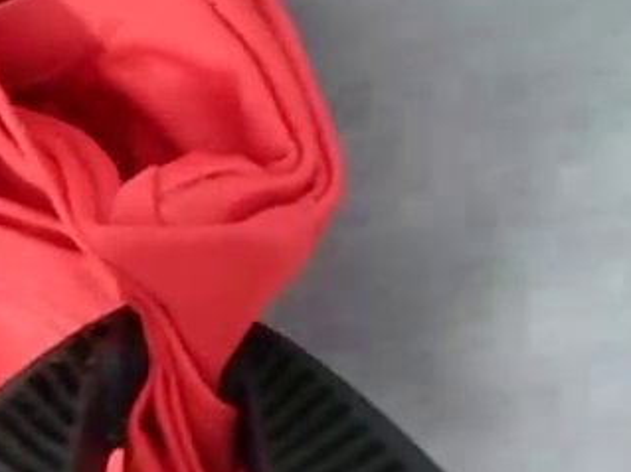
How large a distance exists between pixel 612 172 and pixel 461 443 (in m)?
0.063

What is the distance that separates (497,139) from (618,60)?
0.025 metres

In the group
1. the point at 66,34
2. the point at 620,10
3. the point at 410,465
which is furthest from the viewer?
the point at 620,10

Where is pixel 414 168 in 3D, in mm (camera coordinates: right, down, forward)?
(19, -13, 175)

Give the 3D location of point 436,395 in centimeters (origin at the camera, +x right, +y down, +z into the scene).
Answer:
(2.5, 3.3, 18.9)

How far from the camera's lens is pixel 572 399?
7.43 inches

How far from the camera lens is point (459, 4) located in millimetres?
165

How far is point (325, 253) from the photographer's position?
0.182 m

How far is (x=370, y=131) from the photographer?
0.174m

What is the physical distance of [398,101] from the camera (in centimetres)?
17.2

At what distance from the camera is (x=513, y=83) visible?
0.169 meters

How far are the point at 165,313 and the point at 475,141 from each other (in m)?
0.078

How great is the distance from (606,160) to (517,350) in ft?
0.136

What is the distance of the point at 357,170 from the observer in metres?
0.176

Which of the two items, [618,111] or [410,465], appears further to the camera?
[618,111]

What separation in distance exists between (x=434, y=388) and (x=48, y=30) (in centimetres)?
10.5

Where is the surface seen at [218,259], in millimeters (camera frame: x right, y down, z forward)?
(-13, 3, 118)

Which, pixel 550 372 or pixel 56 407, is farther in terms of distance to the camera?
pixel 550 372

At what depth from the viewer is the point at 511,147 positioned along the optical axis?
0.567 feet

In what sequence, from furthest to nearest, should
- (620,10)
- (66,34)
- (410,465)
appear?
(620,10)
(66,34)
(410,465)

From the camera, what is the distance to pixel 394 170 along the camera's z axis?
0.577ft

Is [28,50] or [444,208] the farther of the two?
[444,208]

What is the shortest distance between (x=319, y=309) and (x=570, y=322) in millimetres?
49
